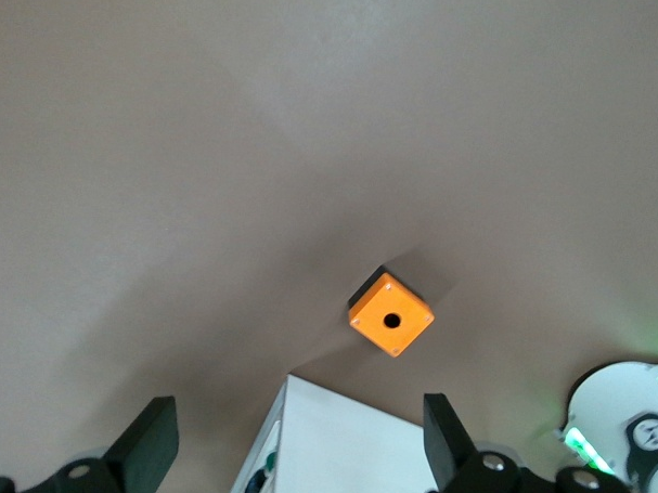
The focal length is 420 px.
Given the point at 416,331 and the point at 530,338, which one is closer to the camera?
the point at 416,331

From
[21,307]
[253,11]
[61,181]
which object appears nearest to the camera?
[253,11]

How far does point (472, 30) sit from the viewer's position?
1.539ft

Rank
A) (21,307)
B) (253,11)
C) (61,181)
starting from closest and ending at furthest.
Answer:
(253,11)
(61,181)
(21,307)

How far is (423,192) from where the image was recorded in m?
0.53

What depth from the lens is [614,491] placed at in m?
0.09

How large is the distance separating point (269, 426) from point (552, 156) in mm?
520

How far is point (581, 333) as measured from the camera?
58.7cm

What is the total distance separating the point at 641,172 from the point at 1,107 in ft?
2.56

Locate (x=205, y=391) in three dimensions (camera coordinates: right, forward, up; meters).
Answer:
(-0.182, 0.614, -0.214)

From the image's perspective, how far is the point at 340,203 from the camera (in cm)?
52.9

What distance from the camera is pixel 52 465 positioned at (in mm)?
654

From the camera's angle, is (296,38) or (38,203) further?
(38,203)

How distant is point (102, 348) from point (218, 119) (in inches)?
14.35

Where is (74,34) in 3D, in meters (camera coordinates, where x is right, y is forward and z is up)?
(-0.288, 0.470, 0.240)

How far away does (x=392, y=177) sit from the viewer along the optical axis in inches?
20.45

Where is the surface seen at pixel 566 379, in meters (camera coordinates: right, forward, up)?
(0.349, 0.611, -0.196)

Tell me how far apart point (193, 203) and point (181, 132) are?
0.09m

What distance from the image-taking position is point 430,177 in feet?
1.70

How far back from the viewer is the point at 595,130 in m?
0.50

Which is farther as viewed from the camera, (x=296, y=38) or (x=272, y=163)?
(x=272, y=163)

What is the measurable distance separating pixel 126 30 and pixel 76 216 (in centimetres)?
23.5

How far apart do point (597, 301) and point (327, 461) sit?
419mm
